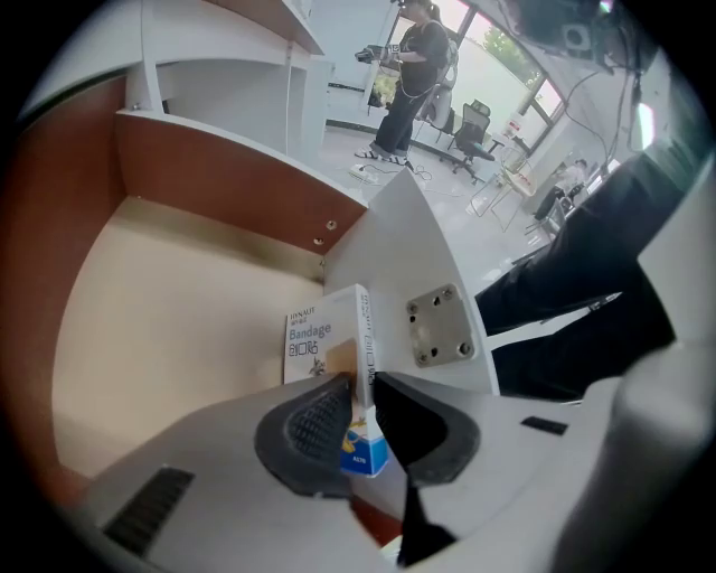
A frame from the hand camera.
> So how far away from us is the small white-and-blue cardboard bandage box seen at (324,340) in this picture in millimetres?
126 millimetres
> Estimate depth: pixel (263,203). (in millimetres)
143 millimetres
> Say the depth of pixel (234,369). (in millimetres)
116 millimetres
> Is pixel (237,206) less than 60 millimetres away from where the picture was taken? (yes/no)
no
